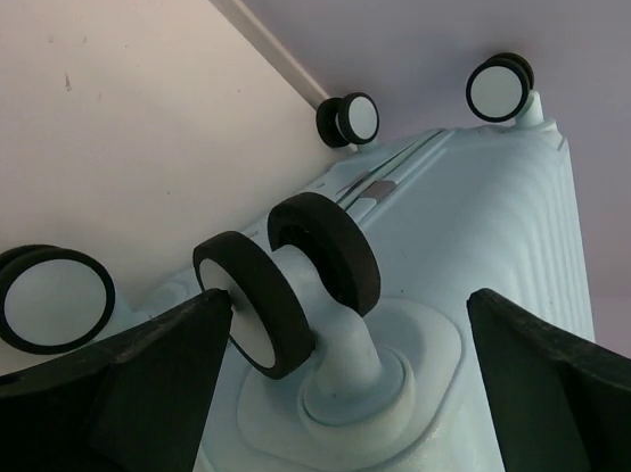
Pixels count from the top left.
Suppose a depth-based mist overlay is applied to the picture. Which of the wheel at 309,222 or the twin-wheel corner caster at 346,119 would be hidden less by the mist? the wheel
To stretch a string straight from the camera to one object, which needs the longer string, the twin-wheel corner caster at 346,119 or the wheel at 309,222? the twin-wheel corner caster
